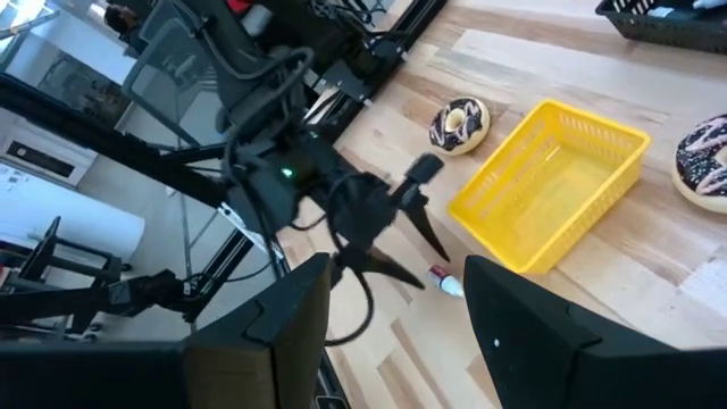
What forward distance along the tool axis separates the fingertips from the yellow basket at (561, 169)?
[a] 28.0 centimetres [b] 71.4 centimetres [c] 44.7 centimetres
[a]
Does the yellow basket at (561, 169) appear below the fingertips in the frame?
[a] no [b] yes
[a]
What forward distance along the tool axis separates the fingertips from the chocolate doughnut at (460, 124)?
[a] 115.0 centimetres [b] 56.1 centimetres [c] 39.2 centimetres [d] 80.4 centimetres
[c]
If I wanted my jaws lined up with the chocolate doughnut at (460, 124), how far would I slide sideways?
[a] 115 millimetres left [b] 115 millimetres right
[b]
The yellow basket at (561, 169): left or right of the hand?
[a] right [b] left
[a]
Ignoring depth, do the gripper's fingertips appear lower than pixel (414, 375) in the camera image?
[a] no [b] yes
[a]
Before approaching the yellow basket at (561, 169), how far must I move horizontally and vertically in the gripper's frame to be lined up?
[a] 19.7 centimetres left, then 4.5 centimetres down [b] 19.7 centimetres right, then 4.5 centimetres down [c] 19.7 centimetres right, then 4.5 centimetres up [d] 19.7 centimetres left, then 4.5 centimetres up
[b]
